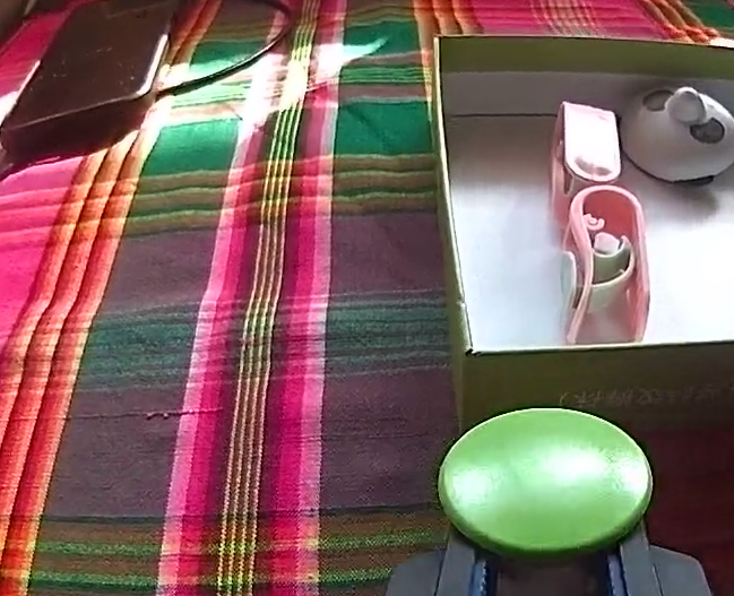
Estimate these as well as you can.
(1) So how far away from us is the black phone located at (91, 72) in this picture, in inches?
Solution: 11.7 in
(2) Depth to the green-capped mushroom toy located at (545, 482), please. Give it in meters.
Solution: 0.101 m
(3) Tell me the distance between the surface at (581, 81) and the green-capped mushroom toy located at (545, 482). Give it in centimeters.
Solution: 18.8 cm
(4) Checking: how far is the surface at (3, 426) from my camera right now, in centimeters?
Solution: 18.2 cm
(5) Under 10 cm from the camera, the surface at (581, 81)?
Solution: no
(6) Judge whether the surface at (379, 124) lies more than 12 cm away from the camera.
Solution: yes
